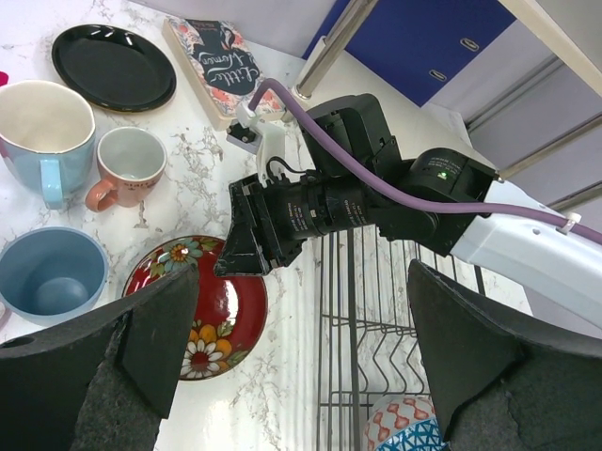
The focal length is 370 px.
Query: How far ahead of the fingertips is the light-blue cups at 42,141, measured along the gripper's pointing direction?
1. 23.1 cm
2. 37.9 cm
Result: 1.
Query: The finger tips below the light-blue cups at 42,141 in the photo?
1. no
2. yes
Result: 2.
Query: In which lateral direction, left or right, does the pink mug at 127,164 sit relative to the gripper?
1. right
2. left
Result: 2.
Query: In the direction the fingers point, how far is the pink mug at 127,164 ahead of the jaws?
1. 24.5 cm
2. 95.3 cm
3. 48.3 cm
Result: 1.
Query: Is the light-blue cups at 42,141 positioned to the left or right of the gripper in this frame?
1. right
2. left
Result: 2.
